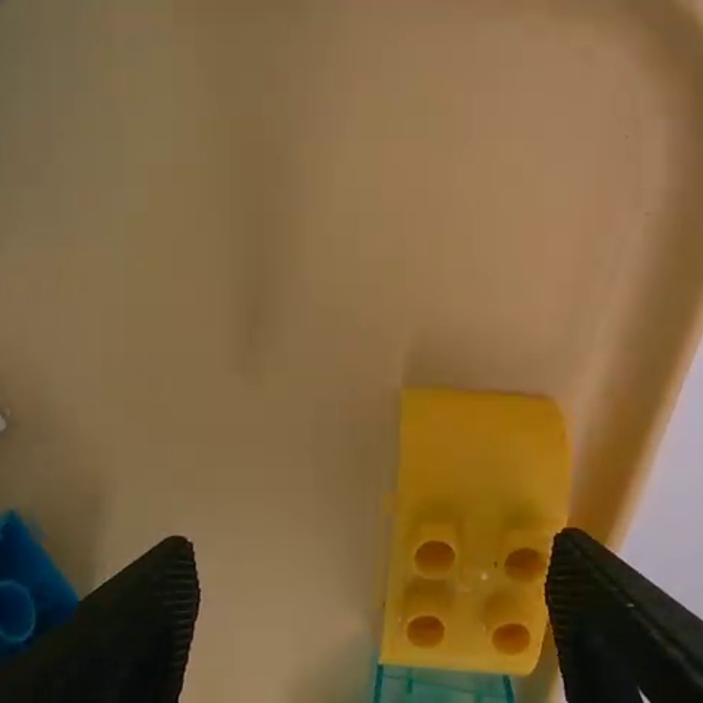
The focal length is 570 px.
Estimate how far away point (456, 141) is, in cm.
10.6
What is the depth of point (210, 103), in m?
0.106
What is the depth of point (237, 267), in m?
0.115
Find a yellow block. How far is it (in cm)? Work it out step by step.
Position in the image: (484, 472)
Edge pixels: (466, 669), (490, 393)
Size in pixels = sqrt((490 - 466)^2 + (669 - 393)^2) = 277 px
Physical size ≈ 5.5 cm
Distance = focal length * physical size / size in pixels = 570 * 5.5 / 277 = 11.3 cm
